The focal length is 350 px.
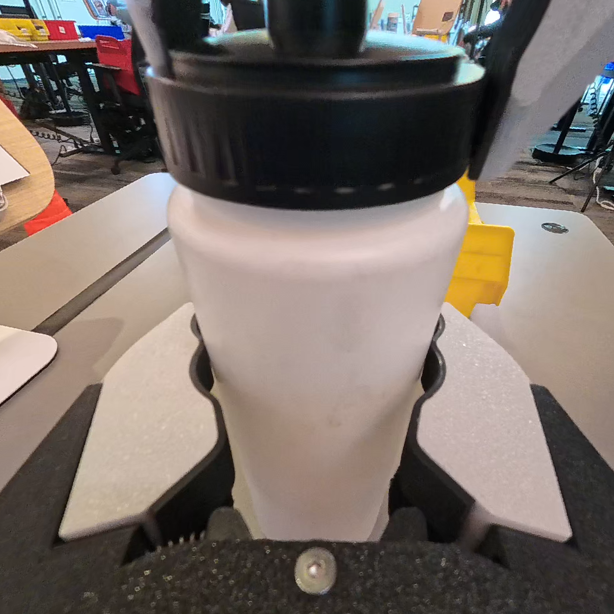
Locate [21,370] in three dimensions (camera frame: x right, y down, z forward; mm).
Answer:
(-225, 52, 283)

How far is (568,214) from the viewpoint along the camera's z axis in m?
0.54

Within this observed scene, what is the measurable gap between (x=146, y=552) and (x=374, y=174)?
0.08 metres

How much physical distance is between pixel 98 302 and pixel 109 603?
0.37m

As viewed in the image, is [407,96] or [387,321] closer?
[407,96]

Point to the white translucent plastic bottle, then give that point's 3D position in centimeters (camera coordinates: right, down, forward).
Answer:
(317,318), at (0.2, 0.3, 7.1)

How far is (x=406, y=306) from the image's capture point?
7.5cm

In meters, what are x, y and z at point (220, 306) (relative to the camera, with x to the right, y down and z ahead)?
(-0.019, 0.000, 0.078)

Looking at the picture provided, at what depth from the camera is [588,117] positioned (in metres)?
3.93

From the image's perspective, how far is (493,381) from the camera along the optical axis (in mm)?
84

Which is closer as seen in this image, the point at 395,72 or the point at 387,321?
the point at 395,72

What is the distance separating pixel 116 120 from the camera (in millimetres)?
2981

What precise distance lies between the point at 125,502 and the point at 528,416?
3.28 inches

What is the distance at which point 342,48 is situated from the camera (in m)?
0.06

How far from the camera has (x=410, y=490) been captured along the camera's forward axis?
0.234 feet

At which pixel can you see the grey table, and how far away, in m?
(579, 341), 0.305 m

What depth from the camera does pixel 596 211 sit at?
2.25 m

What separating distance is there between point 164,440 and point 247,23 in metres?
2.43
